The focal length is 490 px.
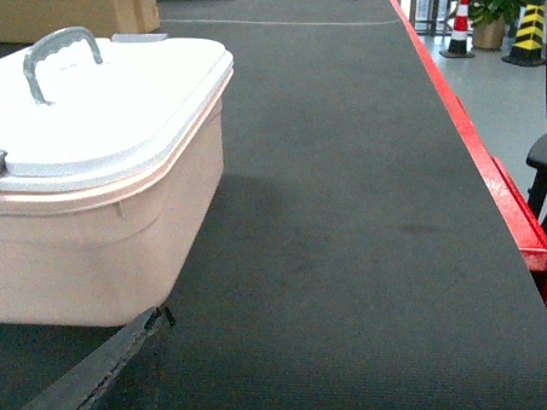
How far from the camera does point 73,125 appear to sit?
0.347 meters

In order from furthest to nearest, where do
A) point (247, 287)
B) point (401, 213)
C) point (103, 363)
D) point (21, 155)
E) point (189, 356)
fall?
1. point (401, 213)
2. point (247, 287)
3. point (189, 356)
4. point (21, 155)
5. point (103, 363)

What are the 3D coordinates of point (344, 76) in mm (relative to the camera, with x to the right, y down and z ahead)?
(149, -269, 1008)

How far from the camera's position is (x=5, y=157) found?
0.309m

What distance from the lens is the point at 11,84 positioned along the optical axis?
0.444 metres

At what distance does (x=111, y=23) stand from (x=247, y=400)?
3.733 feet

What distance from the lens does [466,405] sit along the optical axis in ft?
1.127

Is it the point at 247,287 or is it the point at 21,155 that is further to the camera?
the point at 247,287

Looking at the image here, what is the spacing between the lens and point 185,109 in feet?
1.307

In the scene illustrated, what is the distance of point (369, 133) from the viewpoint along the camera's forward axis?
74.2cm

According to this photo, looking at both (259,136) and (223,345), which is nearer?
(223,345)

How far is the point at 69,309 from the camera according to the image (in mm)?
381

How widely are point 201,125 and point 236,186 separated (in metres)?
0.180

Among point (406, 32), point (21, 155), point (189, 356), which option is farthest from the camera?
point (406, 32)

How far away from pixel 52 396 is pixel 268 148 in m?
0.640

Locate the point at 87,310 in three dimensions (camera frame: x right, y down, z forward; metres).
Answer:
(-0.140, 0.080, 0.380)

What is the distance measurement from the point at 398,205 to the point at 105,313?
33.2 centimetres

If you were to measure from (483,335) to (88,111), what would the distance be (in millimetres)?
350

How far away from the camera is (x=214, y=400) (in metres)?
0.368

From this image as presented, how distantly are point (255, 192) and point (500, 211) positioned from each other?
0.945 feet

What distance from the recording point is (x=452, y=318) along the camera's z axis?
392 mm

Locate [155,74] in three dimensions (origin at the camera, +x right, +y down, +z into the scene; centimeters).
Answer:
(-10.7, -12.0, 45.7)

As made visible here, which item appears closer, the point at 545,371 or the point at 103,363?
the point at 103,363
